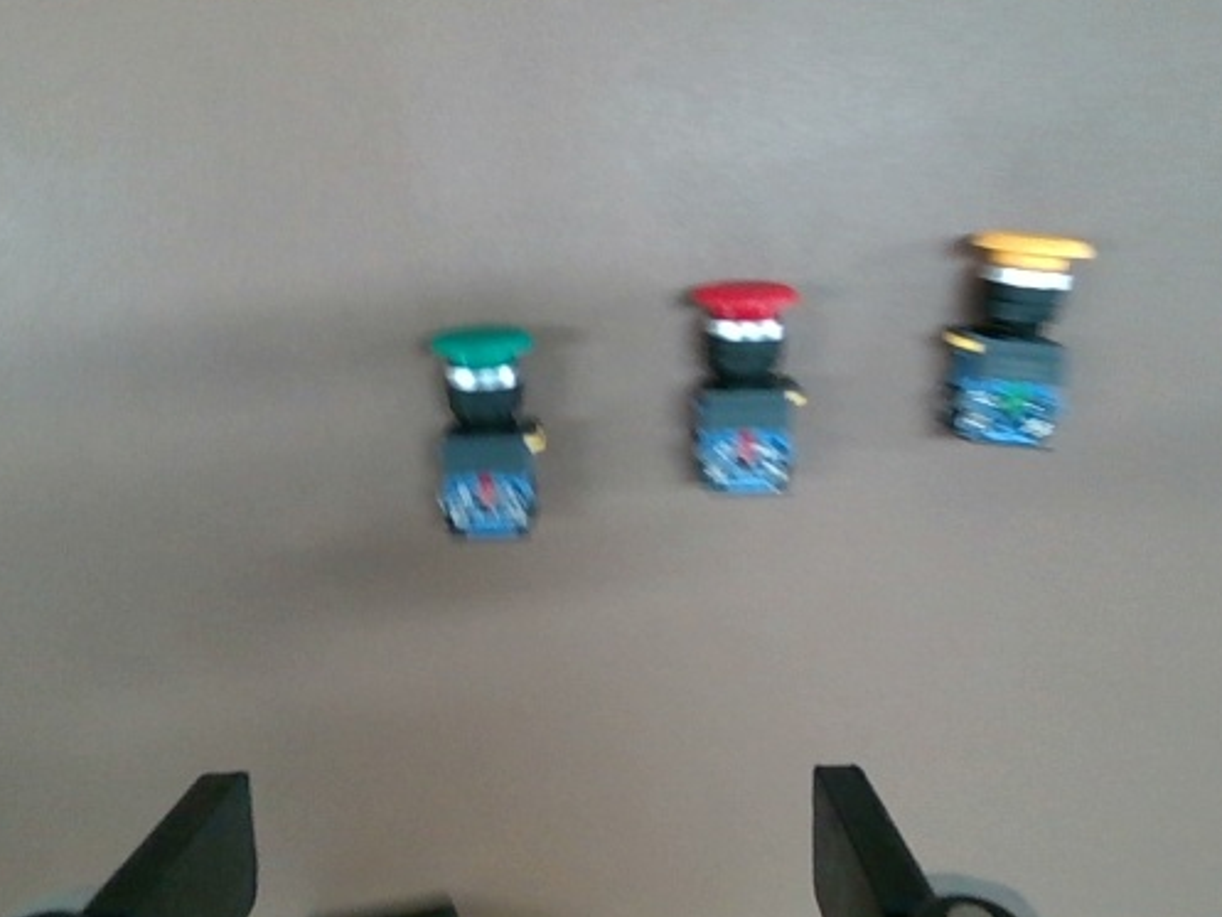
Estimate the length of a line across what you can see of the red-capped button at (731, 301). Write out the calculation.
Actual size ≈ 3.8 cm
Edges: (694, 301), (797, 301)
Size in the image = 797 - 694 = 103 px
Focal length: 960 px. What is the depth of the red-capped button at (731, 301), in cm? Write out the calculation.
Distance = focal length · actual size / size in the image = 960 · 3.8 / 103 = 35.4 cm
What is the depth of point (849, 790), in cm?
13.6
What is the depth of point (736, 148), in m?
0.356
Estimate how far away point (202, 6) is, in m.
0.347
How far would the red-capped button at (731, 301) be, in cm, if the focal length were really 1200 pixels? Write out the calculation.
Distance = focal length · actual size / size in the image = 1200 · 3.8 / 103 = 44.3 cm
